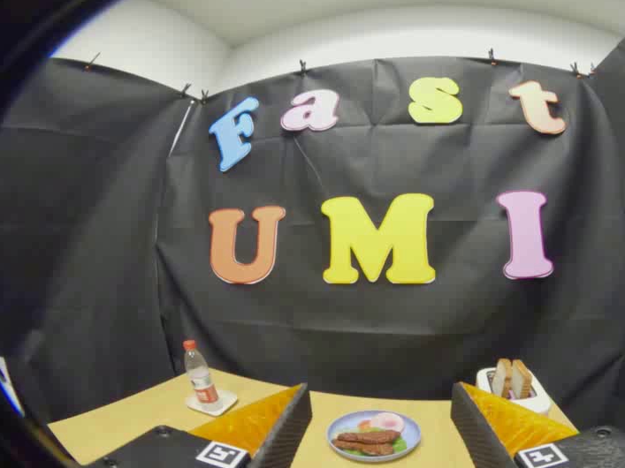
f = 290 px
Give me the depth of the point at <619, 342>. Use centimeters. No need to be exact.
43 cm
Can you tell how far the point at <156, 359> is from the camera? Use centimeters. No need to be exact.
95 cm
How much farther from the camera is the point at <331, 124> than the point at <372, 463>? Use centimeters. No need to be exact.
59 cm
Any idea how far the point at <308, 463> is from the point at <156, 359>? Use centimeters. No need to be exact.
87 cm
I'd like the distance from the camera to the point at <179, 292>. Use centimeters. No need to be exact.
106 cm
